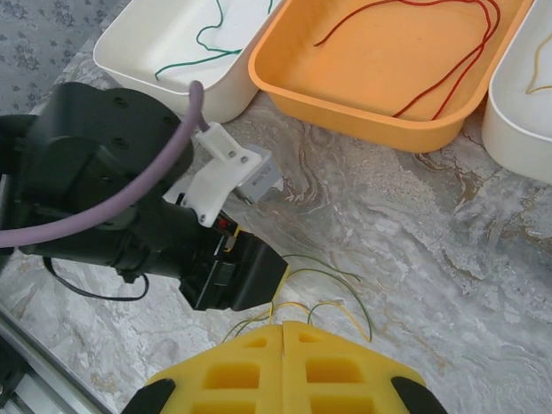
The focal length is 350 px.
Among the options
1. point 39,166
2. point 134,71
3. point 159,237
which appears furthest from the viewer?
point 134,71

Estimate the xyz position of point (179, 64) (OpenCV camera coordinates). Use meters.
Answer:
(-0.151, -0.222, 0.540)

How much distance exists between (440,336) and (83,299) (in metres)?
0.40

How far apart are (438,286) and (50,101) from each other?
0.31m

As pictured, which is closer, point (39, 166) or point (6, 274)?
point (39, 166)

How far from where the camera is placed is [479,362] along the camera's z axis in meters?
0.27

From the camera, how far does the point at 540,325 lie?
10.70 inches

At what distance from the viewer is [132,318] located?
1.275ft

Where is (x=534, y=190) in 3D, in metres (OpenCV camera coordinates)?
(0.237, -0.015, 0.313)

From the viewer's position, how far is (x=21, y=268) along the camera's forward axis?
0.47 meters

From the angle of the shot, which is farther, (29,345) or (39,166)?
(29,345)

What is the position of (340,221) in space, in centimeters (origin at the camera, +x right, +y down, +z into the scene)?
(6.7, 1.5, 36.0)

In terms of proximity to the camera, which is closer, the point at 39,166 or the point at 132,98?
the point at 39,166

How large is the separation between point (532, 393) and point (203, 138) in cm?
31.0

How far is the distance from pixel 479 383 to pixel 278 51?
1.295 feet

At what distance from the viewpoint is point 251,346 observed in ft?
0.25

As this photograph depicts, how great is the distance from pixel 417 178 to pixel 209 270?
231 millimetres

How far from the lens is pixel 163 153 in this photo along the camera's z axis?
0.17 meters

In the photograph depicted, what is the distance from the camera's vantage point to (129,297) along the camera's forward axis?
40.1 cm

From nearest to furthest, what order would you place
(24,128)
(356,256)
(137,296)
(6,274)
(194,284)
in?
(24,128)
(194,284)
(356,256)
(137,296)
(6,274)

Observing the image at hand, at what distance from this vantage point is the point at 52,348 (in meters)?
0.41

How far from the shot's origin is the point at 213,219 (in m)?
0.26

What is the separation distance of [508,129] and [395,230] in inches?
5.00
